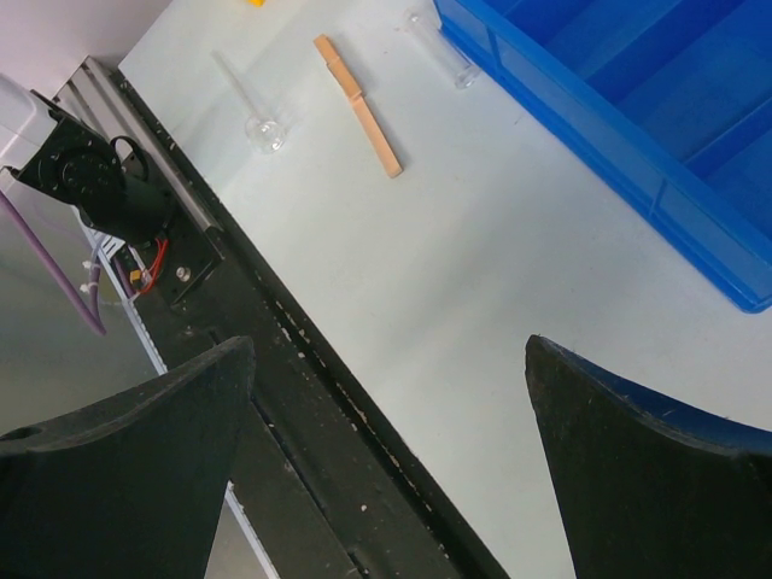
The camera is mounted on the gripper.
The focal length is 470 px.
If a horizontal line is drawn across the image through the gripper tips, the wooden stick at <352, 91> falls above it.
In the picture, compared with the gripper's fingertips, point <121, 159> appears higher.
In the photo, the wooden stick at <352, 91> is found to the left of the gripper.
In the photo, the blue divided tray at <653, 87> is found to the right of the gripper.
